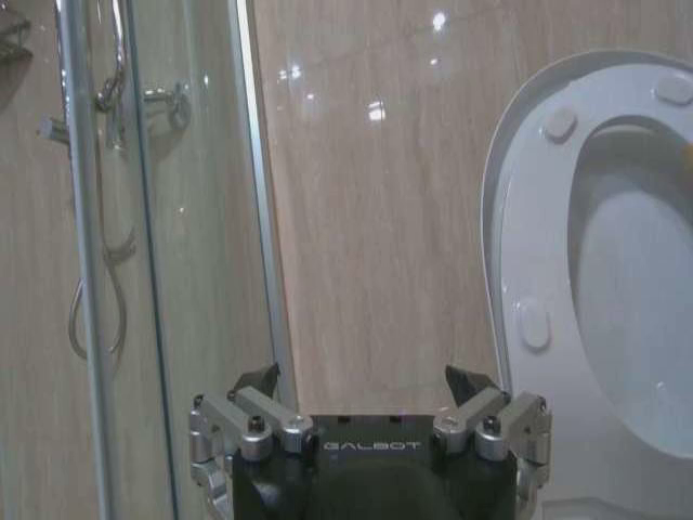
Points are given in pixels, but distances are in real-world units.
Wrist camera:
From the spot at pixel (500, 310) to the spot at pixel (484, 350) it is 34.0 centimetres.
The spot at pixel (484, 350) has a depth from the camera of 72.1 centimetres.
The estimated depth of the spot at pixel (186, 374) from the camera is 50.2 centimetres.
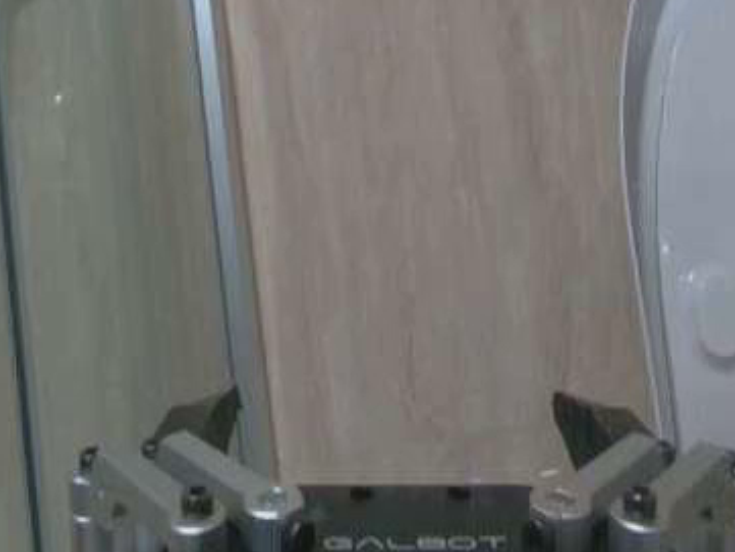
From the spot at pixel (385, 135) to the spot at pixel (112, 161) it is 31.3 centimetres.
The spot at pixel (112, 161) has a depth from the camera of 62.3 centimetres.
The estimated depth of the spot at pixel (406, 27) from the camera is 78.4 centimetres.
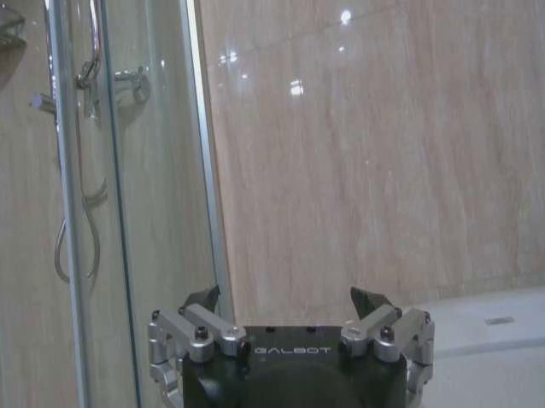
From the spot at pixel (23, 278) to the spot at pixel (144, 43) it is 77.9 centimetres.
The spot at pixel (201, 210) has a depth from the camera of 77.4 centimetres.
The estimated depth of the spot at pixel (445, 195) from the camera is 70.2 centimetres.
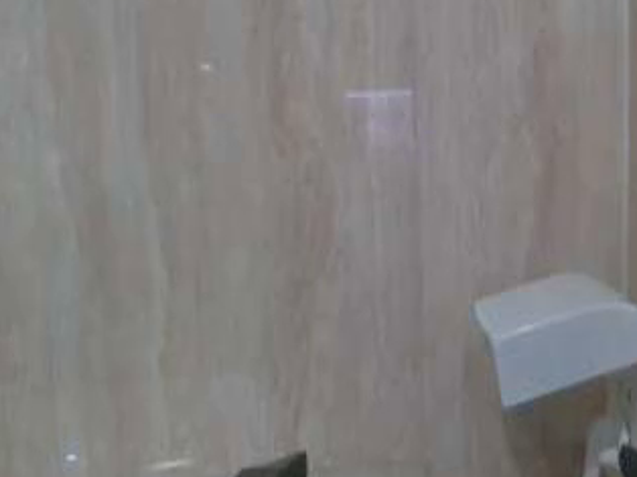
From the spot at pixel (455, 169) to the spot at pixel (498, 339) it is 12.9 centimetres.
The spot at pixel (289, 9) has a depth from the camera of 50.6 centimetres.
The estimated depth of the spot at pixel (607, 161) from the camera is 47.7 centimetres.
